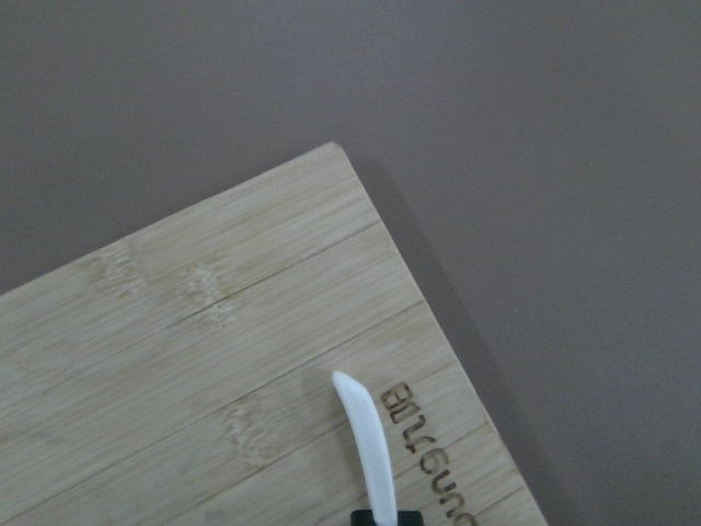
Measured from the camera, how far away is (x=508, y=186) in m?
0.197

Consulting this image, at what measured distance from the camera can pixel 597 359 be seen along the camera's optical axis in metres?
0.188

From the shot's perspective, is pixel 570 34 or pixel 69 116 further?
pixel 570 34

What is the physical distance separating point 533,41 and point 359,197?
10.5cm

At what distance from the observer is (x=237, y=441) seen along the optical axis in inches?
6.20

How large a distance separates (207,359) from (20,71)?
131mm

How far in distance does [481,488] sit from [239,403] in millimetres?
81

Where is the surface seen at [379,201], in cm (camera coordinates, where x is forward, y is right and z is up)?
(19.1, 1.1, 2.4)

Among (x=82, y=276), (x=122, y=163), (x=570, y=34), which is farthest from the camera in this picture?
(x=570, y=34)

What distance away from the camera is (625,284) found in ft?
0.636

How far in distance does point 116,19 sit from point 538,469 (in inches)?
8.99

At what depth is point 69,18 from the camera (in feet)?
0.635

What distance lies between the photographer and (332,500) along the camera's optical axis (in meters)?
0.157

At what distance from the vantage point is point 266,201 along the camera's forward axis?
172mm

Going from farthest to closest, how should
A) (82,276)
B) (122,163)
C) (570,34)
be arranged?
(570,34) > (122,163) > (82,276)

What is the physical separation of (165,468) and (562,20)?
22.6 centimetres

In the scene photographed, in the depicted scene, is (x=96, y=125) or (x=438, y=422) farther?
(x=96, y=125)

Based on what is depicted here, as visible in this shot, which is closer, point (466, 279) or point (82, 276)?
point (82, 276)

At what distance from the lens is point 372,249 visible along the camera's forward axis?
172mm

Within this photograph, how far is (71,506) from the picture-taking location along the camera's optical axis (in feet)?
0.495

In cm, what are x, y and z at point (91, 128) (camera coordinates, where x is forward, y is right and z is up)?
(18.7, -9.5, 5.0)

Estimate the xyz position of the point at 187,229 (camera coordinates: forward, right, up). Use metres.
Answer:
(0.168, -0.054, 0.012)
